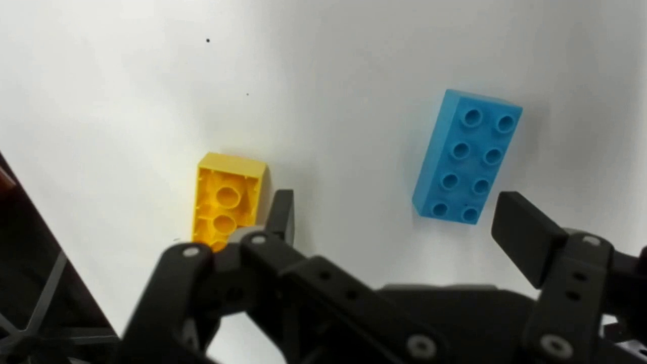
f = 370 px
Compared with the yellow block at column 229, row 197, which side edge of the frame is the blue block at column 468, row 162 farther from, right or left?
left
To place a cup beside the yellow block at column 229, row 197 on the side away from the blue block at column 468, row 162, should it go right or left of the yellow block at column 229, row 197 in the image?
left
